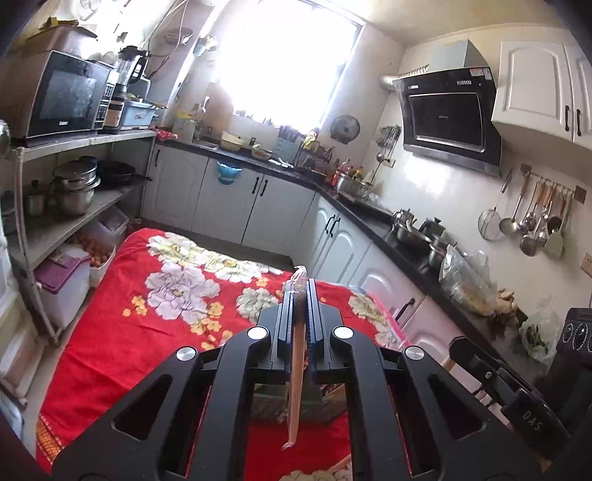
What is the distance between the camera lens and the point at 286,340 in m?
0.078

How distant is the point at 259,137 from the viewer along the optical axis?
1.924 m

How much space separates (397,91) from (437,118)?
0.431 meters

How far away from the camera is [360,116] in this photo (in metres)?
2.001

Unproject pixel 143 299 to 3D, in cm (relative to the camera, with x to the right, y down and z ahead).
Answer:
(-29.9, 12.4, 36.4)

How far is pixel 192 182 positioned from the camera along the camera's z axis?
1.452m

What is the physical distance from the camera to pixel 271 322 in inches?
3.50

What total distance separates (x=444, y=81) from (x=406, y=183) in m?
0.850

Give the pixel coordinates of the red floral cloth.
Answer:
(111, 352)

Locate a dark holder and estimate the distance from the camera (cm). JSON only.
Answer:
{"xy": [328, 407], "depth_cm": 24.4}

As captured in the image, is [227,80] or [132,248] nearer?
[132,248]

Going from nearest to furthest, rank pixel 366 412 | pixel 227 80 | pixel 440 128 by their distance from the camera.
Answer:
pixel 366 412 < pixel 440 128 < pixel 227 80

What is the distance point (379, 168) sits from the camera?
1932 mm

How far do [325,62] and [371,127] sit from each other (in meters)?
0.838

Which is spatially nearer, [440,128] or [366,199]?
[440,128]

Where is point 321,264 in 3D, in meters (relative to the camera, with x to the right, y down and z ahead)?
(0.156, 0.171, 1.374)

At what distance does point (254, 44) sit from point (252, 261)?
2.042 meters

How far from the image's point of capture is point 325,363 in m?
0.068

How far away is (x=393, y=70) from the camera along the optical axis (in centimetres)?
184.3
